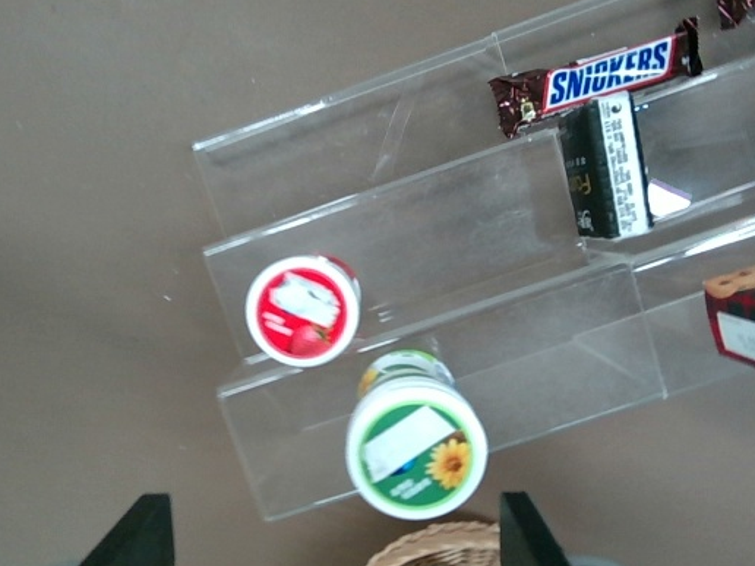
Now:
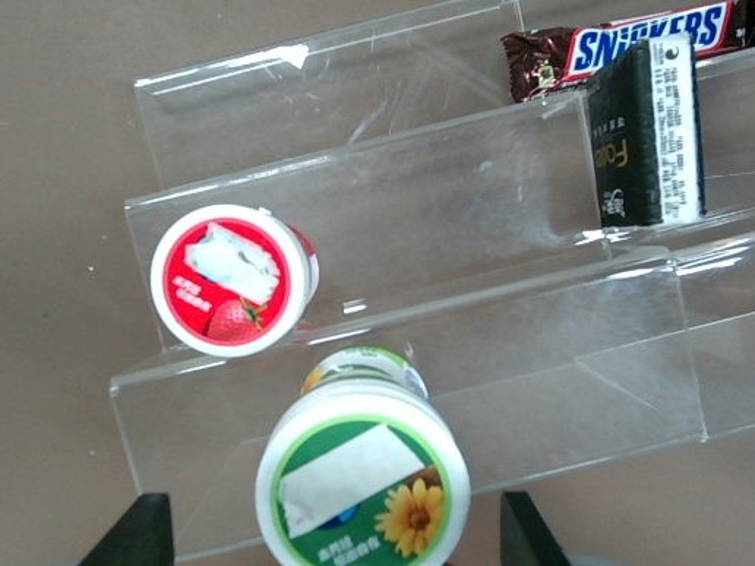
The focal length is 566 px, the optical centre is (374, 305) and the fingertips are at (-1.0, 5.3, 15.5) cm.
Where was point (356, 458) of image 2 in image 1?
[411, 429]
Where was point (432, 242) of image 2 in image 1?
[446, 259]
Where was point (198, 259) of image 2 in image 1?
[280, 299]
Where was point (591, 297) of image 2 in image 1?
[570, 298]
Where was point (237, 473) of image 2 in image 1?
[314, 448]
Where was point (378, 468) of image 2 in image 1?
[425, 434]
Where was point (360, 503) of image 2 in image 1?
[415, 457]
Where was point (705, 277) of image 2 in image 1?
[659, 270]
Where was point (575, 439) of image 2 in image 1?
[566, 404]
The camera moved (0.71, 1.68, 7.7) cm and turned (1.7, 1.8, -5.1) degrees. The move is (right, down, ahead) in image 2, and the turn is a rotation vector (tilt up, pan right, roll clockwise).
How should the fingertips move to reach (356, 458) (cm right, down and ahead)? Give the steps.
In image 1: (411, 429)
Lens distortion: small
Corrected for the turn = (411, 429) rotated by (-1.7, -1.8, 5.1) degrees = (381, 449)
Parallax in x = 381 - 356 = 25 px
Pixels from centre = 381 - 374 = 7 px
Depth = (focal length × move right - pixels from centre × move ahead) / parallax = (566 × 0.71 - 7 × 7.7) / 25 = (401.86 - 53.9) / 25 = 347.96 / 25 = 13.9 cm
Right of the camera = (x - centre x) × depth / focal length = (356 - 374) × 13.9 / 566 = -0.4 cm
Down from the camera = (y - centre y) × depth / focal length = (458 - 305) × 13.9 / 566 = 3.8 cm
From the fingertips = (right, down, depth) - fingertips = (-0.4, 3.8, 13.9) - (-1.0, 5.3, 15.5) = (0.6, -1.5, -1.6) cm
If I closed now, would that point be between the fingertips? maybe
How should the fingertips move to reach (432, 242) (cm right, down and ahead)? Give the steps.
In image 1: (446, 259)
Lens distortion: small
Corrected for the turn = (446, 259) rotated by (-1.7, -1.8, 5.1) degrees = (431, 282)
Parallax in y = 282 - 242 = 40 px
Pixels from centre = 282 - 305 = -23 px
Depth = (focal length × move down - pixels from centre × move ahead) / parallax = (566 × 1.68 - (-23) × 7.7) / 40 = (950.88 - (-177.1)) / 40 = 1127.98 / 40 = 28.2 cm
Right of the camera = (x - centre x) × depth / focal length = (432 - 374) × 28.2 / 566 = 2.9 cm
Down from the camera = (y - centre y) × depth / focal length = (242 - 305) × 28.2 / 566 = -3.1 cm
From the fingertips = (right, down, depth) - fingertips = (2.9, -3.1, 28.2) - (-1.0, 5.3, 15.5) = (3.9, -8.4, 12.7) cm
If I closed now, would that point be between the fingertips? no
